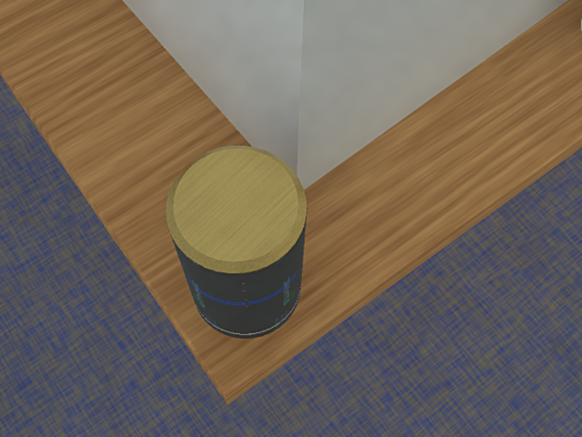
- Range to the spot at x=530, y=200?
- about 48 inches
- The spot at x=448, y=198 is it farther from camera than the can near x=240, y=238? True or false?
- true
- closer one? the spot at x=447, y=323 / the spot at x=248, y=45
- the spot at x=248, y=45
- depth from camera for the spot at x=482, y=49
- about 20 inches
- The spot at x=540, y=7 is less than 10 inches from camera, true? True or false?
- false
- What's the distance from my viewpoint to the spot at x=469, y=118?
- about 20 inches
